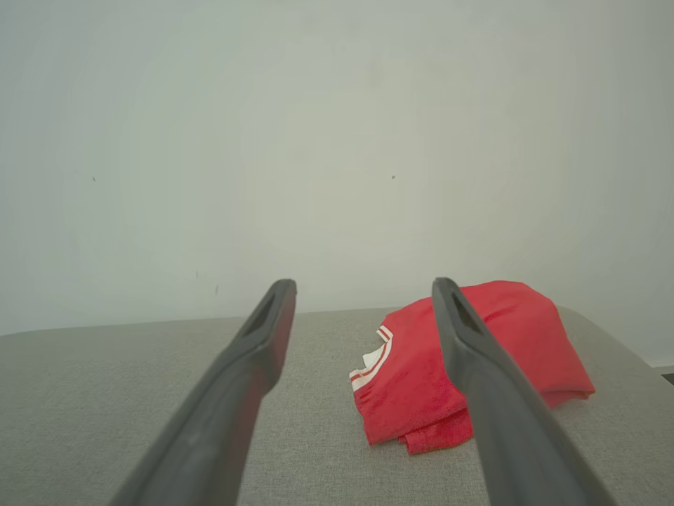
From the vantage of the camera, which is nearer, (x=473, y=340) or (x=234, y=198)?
(x=473, y=340)

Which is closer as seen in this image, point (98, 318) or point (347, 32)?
point (347, 32)

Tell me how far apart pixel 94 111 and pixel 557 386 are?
775 mm

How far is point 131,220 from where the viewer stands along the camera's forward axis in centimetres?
67.2

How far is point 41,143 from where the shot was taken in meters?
0.638

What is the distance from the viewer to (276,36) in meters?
0.560

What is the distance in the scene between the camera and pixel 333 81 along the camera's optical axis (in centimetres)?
57.3

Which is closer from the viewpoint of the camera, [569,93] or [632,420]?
[632,420]

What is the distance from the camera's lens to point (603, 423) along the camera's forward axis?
25.5 cm

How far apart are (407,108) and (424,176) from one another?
11.8cm

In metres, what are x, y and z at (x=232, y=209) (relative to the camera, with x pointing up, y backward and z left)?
(0.079, -0.653, 0.189)

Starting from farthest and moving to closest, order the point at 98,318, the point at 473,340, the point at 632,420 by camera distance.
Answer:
1. the point at 98,318
2. the point at 632,420
3. the point at 473,340

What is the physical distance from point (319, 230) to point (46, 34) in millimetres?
548

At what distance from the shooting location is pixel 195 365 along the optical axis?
463 millimetres

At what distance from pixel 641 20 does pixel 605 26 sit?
0.059 metres

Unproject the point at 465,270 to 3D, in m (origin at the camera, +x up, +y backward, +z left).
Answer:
(-0.035, -0.645, -0.249)

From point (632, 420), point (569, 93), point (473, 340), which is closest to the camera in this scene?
point (473, 340)

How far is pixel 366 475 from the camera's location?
10.38 inches

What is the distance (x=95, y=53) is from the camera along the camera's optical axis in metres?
0.587

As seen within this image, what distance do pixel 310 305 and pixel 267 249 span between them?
5.42 inches

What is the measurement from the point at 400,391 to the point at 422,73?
0.501m

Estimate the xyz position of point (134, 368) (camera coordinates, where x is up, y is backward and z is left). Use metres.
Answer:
(-0.157, -0.492, 0.273)

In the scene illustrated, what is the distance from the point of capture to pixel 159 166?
0.638 metres
